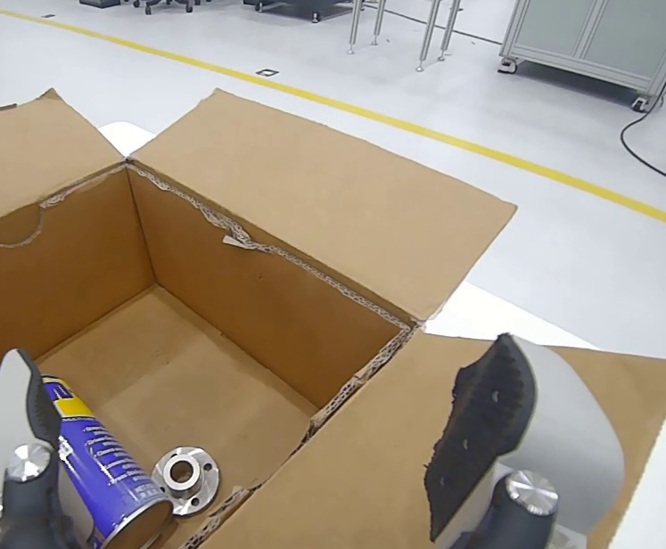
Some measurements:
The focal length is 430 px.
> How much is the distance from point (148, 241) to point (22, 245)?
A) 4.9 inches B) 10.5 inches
A)
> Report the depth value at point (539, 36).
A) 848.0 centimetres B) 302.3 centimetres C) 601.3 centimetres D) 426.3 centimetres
B)
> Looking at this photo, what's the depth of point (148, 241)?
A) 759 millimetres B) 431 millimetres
B)
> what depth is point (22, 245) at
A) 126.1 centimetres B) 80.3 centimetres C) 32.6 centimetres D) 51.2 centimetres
C)
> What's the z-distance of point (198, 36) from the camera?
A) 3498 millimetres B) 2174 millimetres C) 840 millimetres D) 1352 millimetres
A)
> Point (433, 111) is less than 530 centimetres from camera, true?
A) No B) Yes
B)
